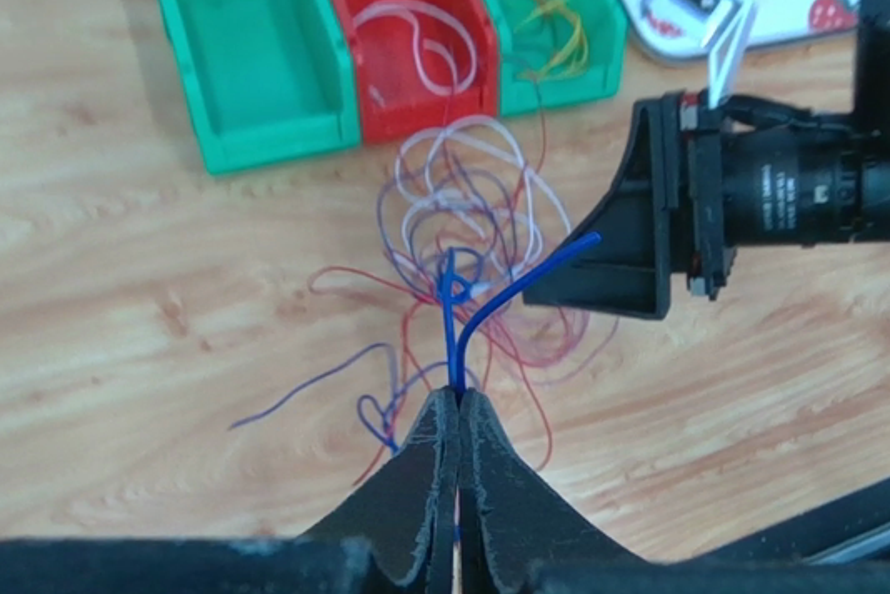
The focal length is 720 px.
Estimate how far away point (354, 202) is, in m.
0.59
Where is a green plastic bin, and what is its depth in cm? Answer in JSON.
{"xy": [249, 12], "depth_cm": 61.6}
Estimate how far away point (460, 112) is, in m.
0.60
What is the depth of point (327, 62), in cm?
56.5
